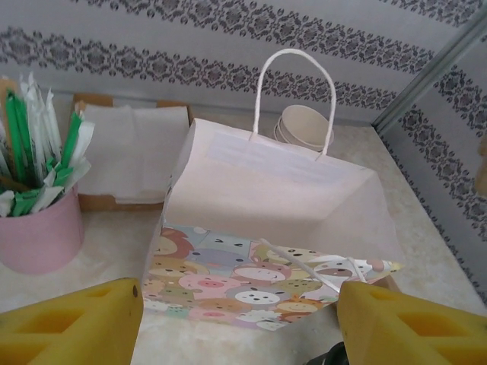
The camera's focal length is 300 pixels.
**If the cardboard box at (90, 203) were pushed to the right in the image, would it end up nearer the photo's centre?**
yes

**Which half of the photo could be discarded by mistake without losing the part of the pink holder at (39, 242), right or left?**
right

